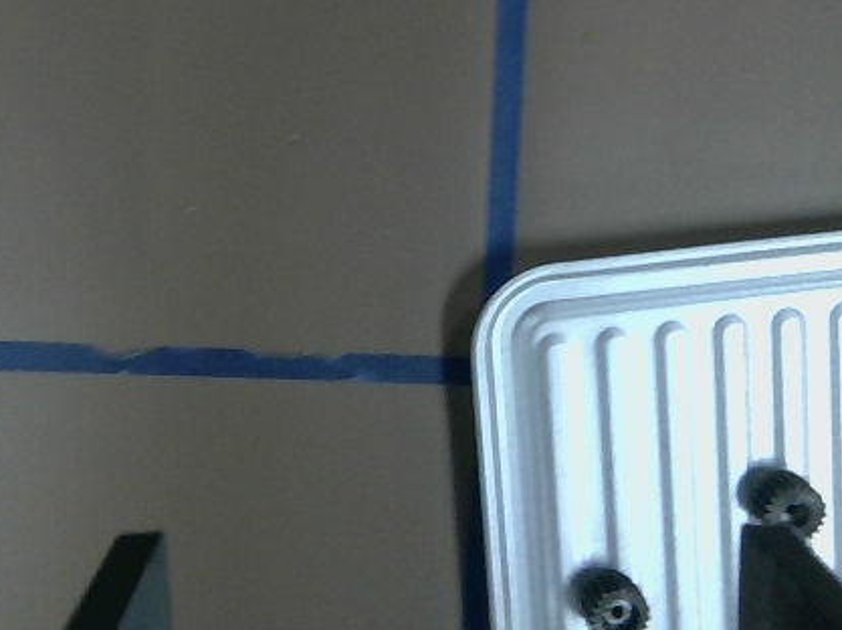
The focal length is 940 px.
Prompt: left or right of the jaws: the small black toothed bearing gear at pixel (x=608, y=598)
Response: right

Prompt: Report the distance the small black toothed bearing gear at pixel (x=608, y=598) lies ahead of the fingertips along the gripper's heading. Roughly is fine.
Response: 15 centimeters

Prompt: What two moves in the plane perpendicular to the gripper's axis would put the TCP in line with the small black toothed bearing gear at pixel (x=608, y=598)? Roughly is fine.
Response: right by 7 centimeters, then down by 9 centimeters

